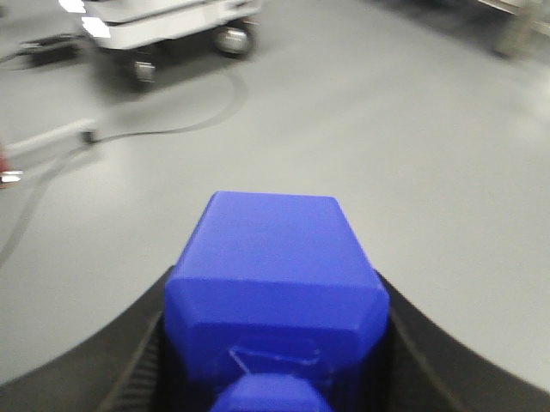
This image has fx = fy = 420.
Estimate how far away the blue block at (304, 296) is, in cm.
9.1
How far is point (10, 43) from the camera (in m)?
2.08
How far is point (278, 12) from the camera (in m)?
2.46
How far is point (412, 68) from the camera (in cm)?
212.6
